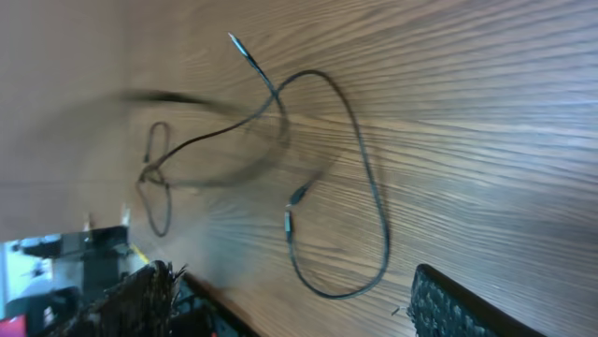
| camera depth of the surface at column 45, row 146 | 810 mm |
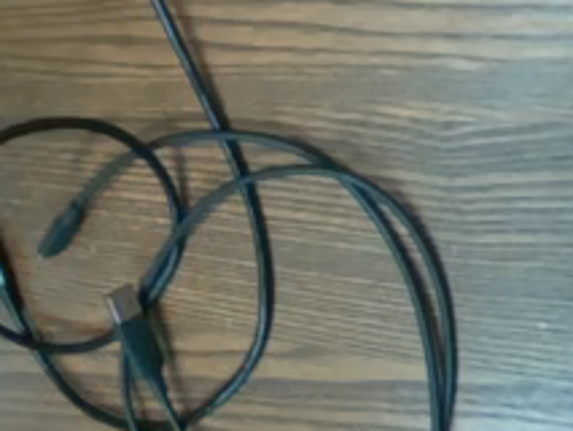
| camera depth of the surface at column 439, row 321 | 320 mm |
